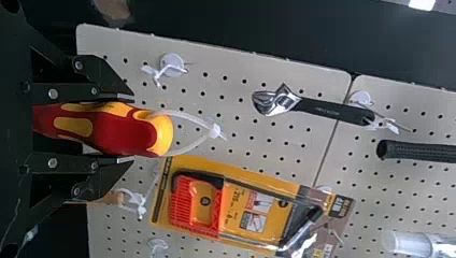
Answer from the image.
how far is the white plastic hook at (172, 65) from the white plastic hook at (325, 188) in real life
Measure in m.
0.328

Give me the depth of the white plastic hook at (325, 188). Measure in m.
0.409

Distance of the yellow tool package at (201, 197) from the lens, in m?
0.329

